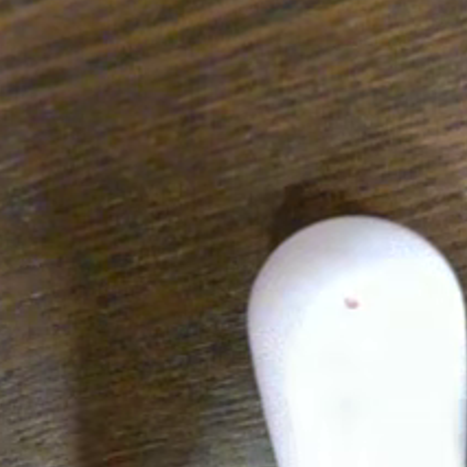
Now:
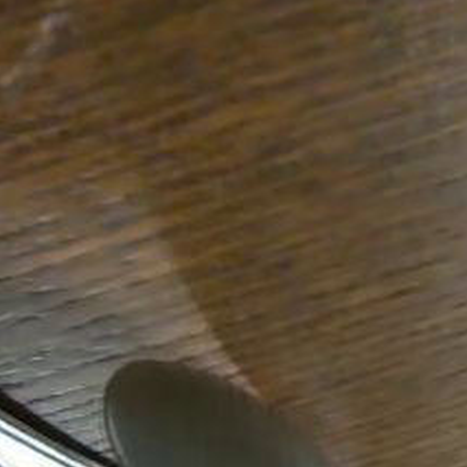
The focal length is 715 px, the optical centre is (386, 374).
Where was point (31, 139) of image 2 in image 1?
out of view
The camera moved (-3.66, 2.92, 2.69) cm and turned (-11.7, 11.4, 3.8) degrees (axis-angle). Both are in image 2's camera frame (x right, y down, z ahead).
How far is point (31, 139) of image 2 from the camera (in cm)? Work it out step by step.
In image 1: out of view, so can't triangulate
Estimated depth: about 5.8 cm
